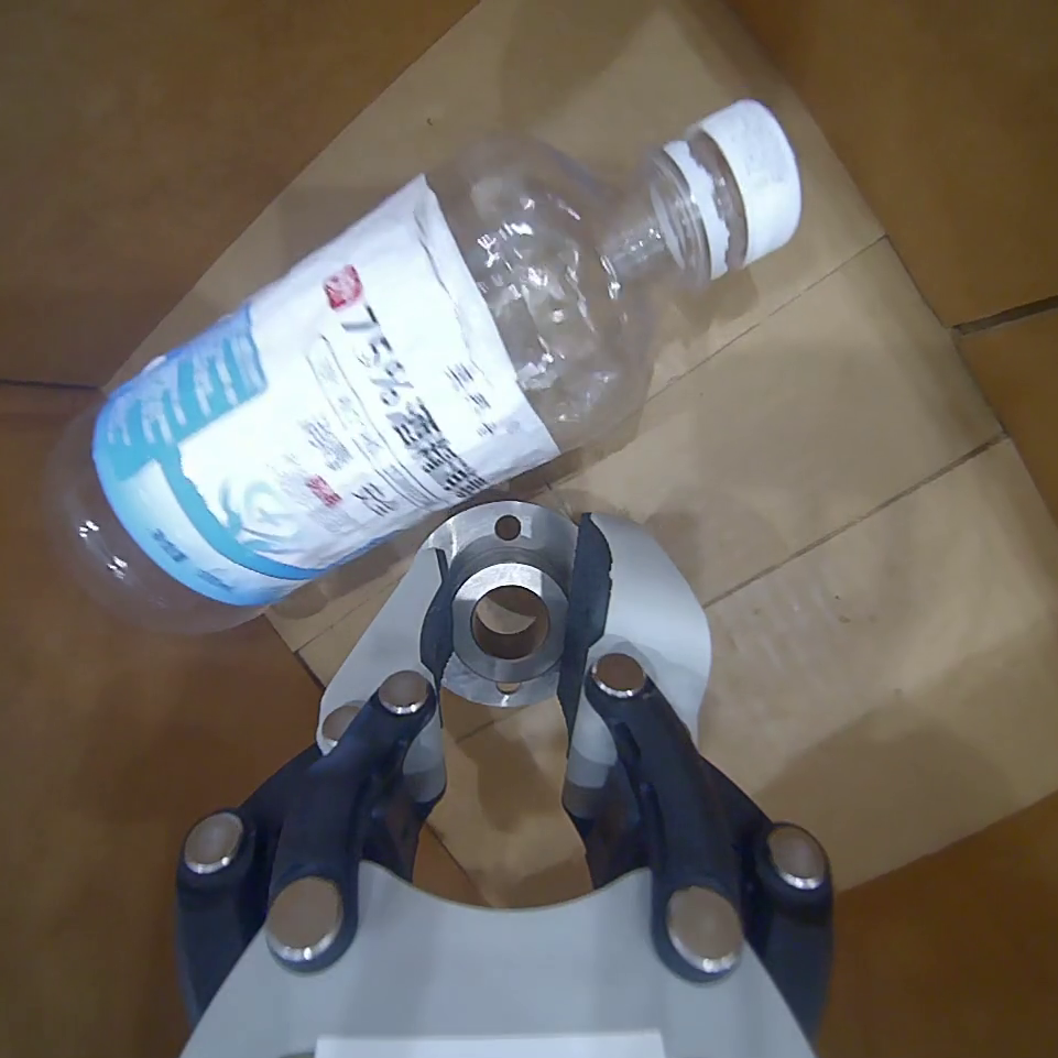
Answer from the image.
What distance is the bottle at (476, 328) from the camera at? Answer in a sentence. Its depth is about 9.2 cm.
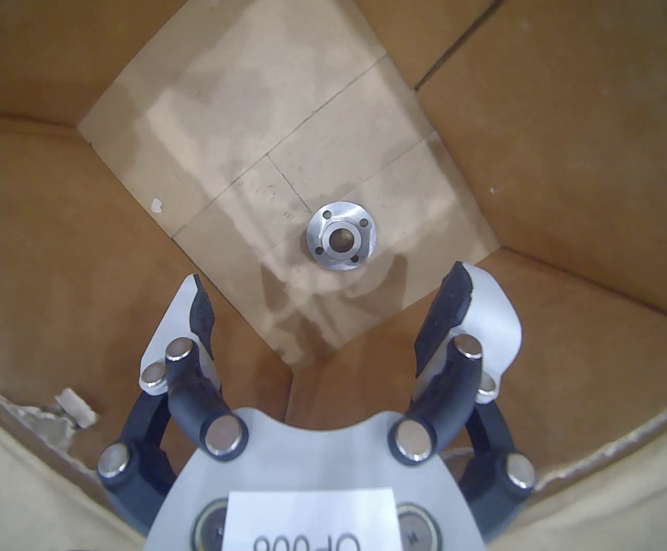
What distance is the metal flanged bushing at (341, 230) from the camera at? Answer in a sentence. Its depth is about 19.0 cm.
